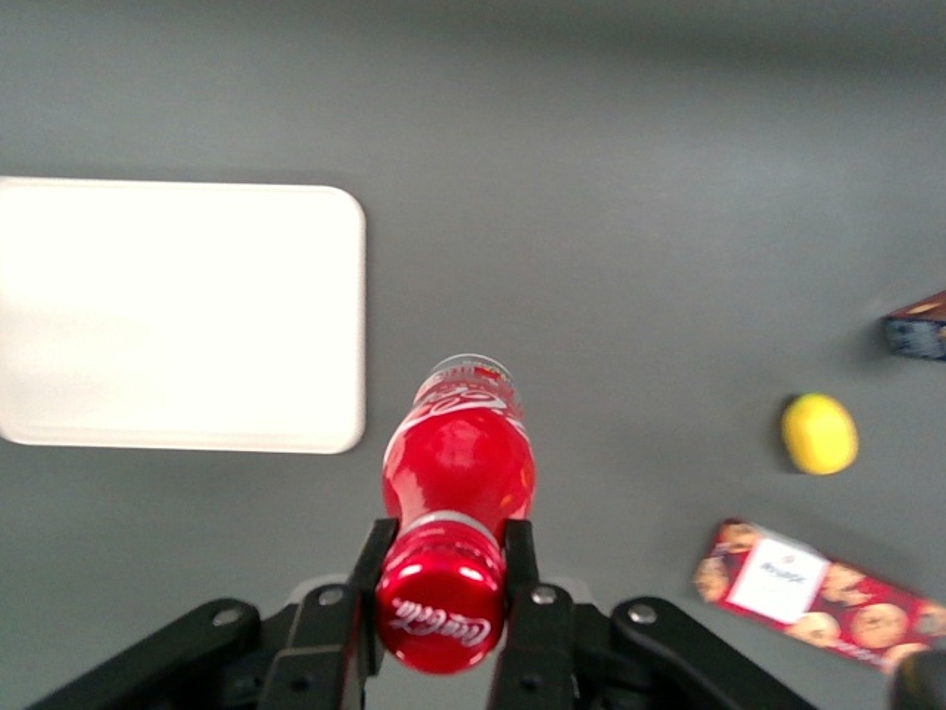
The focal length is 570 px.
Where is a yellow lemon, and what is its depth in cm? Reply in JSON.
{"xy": [819, 432], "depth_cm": 54.5}
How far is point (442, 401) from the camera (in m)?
0.198
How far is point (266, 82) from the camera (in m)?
0.547
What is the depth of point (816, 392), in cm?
58.8
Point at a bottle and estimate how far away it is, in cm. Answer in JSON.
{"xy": [458, 477], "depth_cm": 16.1}
